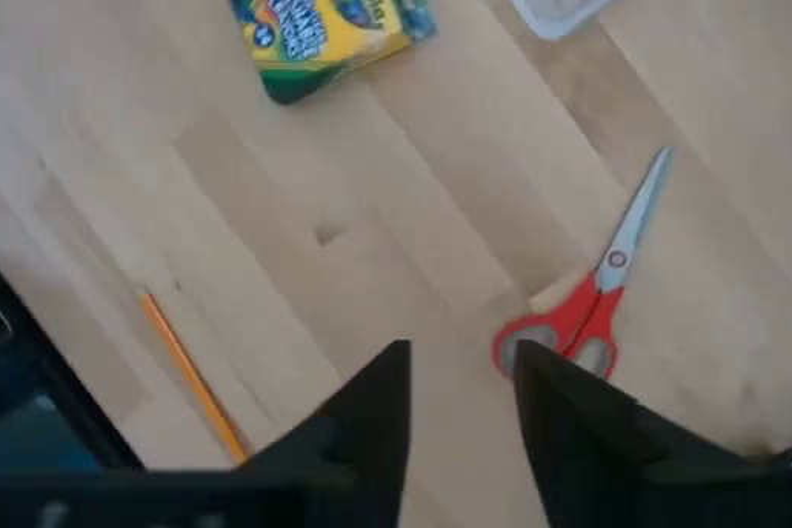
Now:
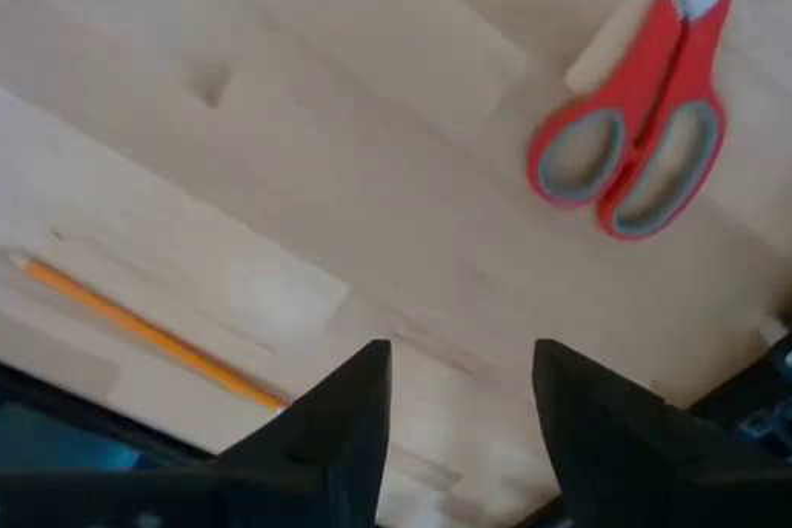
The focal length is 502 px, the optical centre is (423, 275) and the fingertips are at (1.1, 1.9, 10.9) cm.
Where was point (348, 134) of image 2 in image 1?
[392, 289]
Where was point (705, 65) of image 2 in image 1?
[607, 319]
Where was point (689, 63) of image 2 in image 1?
[598, 315]
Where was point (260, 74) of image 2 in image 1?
[357, 238]
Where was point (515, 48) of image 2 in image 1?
[507, 276]
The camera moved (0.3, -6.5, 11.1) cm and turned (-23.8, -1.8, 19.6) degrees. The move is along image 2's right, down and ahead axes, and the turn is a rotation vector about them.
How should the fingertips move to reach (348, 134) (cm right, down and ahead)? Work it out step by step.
Match in image 1: (392, 289)
Lens distortion: small
Without the rotation = (392, 289) rotated by (23.8, 1.8, -19.6) degrees = (375, 83)
Shift in y = 83 − 134 = -51 px
Pixels from centre = 83 − 275 = -192 px
Depth = (focal length × move down − pixels from centre × move ahead) / shift = (502 × (-6.5) − (-192) × 11.1) / (-51) = (-3263 − (-2131.2)) / (-51) = -1131.8 / (-51) = 22.2 cm
Right of the camera = (x − centre x) × depth / focal length = (348 − 423) × 22.2 / 502 = -3.3 cm
Down from the camera = (y − centre y) × depth / focal length = (134 − 275) × 22.2 / 502 = -6.2 cm
From the fingertips = (right, down, depth) − fingertips = (-3.3, -6.2, 22.2) − (1.1, 1.9, 10.9) = (-4.4, -8.1, 11.3) cm
Is that point where the fingertips would close? no
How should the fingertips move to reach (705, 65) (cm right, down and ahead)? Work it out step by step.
Match in image 1: (607, 319)
Lens distortion: small
Without the rotation = (607, 319) rotated by (23.8, 1.8, -19.6) degrees = (607, 32)
Shift in x = 607 − 705 = -98 px
Pixels from centre = 607 − 423 = 184 px
Depth = (focal length × move right − pixels from centre × move ahead) / shift = (502 × 0.3 − 184 × 11.1) / (-98) = (150.6 − 2042.4) / (-98) = -1891.8 / (-98) = 19.3 cm
Right of the camera ≈ 11.0 cm
Down from the camera ≈ -8.2 cm
From the fingertips = (right, down, depth) − fingertips = (11.0, -8.2, 19.3) − (1.1, 1.9, 10.9) = (9.9, -10.1, 8.4) cm
Is that point where the fingertips would close? no
